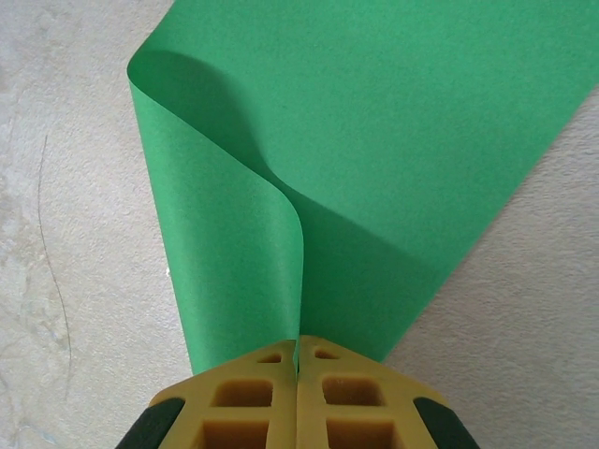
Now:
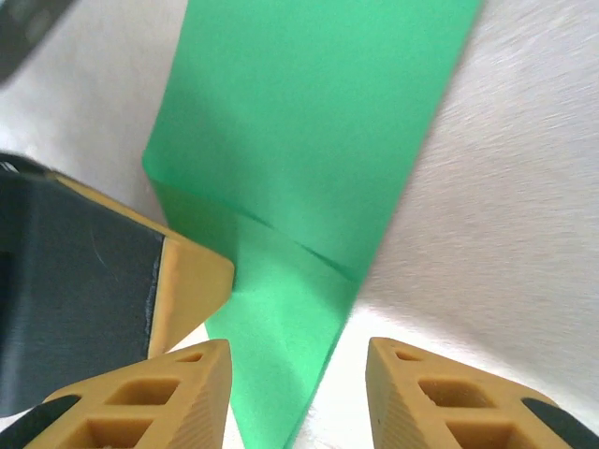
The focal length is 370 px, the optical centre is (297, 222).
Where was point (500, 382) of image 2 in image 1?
on the gripper
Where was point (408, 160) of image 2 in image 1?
[522, 140]
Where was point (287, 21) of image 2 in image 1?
out of view
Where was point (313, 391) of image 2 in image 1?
hidden
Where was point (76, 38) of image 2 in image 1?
out of view
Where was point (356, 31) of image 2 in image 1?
out of view
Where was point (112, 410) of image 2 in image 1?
on the gripper
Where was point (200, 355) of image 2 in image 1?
on the gripper
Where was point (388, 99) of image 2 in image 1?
[510, 47]
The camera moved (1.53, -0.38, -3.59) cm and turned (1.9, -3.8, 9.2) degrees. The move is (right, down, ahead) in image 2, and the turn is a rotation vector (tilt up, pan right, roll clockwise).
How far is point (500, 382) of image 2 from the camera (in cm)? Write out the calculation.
In image 1: it moves with the camera, so can't triangulate
Estimated depth ≈ 6.9 cm
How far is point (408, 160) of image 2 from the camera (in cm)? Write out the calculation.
In image 1: (522, 140)
Lens distortion: small
With the camera's turn undone = (522, 140) rotated by (-1.9, 3.8, -9.2) degrees = (539, 112)
Disparity in x = 539 - 408 = 131 px
Pixels from centre = 539 - 297 = 242 px
Depth = (focal length * move right - pixels from centre * move ahead) / disparity = (370 * 1.53 - 242 * (-3.59)) / 131 = (566.1 - (-868.78)) / 131 = 1434.88 / 131 = 11.0 cm
